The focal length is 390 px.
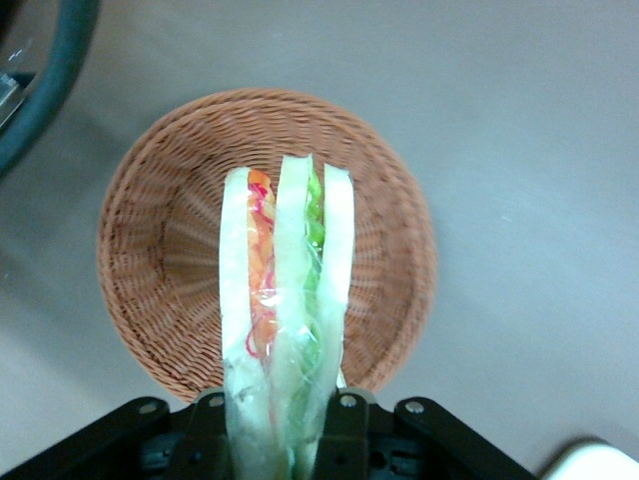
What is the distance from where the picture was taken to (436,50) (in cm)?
33.7

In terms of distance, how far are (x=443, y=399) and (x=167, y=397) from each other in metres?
0.293

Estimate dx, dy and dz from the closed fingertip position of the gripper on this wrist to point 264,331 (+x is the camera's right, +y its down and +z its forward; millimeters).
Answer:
(-6, -26, -43)

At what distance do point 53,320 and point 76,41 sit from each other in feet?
0.937

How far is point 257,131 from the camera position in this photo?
0.341 meters

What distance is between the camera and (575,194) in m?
0.344

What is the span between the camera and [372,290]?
0.362 m

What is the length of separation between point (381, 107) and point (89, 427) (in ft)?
1.057

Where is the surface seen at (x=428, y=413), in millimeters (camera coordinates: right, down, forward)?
(30, 47, 107)

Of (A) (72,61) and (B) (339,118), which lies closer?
(B) (339,118)

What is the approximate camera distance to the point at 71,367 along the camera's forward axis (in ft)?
1.395

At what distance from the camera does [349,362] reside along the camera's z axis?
1.173 feet

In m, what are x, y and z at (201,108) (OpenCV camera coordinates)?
(-0.098, -0.110, 0.311)

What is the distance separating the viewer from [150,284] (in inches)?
14.68

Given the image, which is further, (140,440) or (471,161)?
(471,161)

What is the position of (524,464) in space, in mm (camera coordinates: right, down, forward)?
(206, 223, 391)

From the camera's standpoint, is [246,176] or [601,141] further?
[601,141]

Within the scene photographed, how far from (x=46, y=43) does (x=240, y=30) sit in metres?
0.190

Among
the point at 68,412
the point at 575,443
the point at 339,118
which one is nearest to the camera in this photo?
the point at 339,118

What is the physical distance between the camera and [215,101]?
0.310m

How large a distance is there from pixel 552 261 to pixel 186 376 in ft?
1.176

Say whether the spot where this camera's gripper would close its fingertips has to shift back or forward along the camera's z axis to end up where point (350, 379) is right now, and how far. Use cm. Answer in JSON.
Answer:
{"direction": "forward", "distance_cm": 18.1}

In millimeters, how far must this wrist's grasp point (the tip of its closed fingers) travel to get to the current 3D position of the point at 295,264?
55

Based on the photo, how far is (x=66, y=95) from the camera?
37.5 centimetres

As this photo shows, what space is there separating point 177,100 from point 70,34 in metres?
0.119

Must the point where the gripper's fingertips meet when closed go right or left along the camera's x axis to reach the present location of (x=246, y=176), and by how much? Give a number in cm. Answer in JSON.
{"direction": "left", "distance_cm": 1.8}

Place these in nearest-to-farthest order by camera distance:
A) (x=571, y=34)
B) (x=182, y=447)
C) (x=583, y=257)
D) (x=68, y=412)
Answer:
(x=182, y=447) < (x=571, y=34) < (x=583, y=257) < (x=68, y=412)
